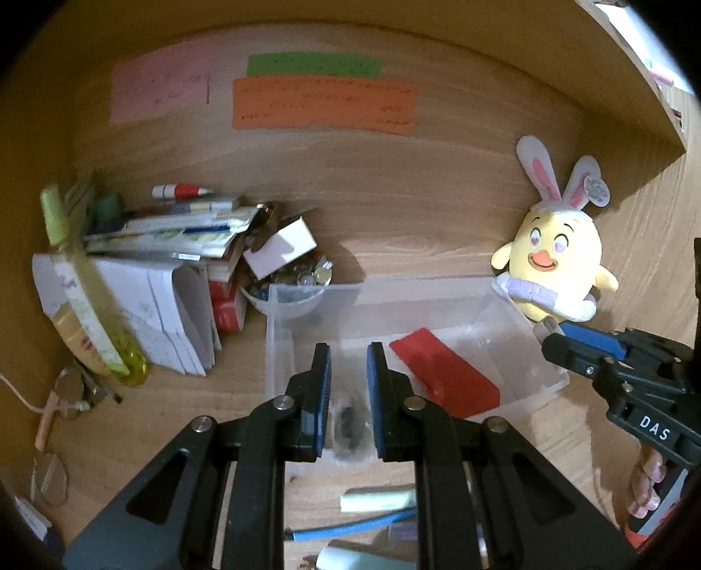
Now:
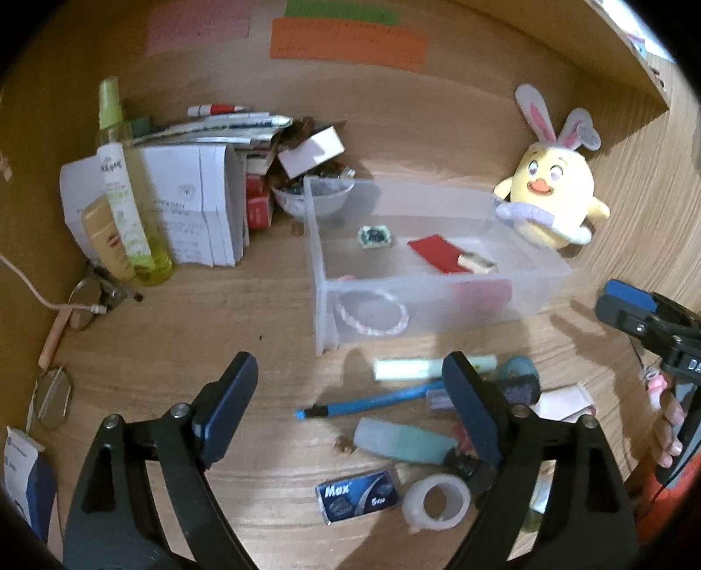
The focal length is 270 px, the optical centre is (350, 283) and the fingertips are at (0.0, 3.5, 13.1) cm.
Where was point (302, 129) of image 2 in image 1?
[268, 223]
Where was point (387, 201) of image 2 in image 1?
[368, 296]
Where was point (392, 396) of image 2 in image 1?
[358, 525]
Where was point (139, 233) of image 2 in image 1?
[108, 345]
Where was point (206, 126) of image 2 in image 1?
[162, 227]
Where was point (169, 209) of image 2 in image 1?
[134, 319]
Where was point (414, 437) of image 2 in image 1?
[374, 565]
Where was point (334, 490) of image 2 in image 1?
out of view
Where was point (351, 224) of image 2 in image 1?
[330, 320]
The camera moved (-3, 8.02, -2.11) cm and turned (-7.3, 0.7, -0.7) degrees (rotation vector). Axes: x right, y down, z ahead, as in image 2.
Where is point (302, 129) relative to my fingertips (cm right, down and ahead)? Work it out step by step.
In image 1: (268, 223)
Lens distortion: too large to triangulate
Depth ≈ 26.2 cm
Right of the camera ≈ -5.3 cm
Down from the camera ≈ -17.1 cm
From the fingertips = (right, down, depth) − fingertips = (-5.3, -17.1, 26.2) − (0.0, 3.5, 13.1) = (-5.3, -20.6, 13.1) cm
Is that point where the fingertips would close? no
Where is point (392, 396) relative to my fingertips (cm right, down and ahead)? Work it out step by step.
In image 1: (358, 525)
Lens distortion: too large to triangulate
Depth ≈ 18.3 cm
Right of the camera ≈ 3.1 cm
Down from the camera ≈ 8.2 cm
From the fingertips = (right, down, depth) − fingertips = (3.1, 8.2, 18.3) − (0.0, 3.5, 13.1) = (3.1, 4.7, 5.2) cm
Is that point where the fingertips would close? no
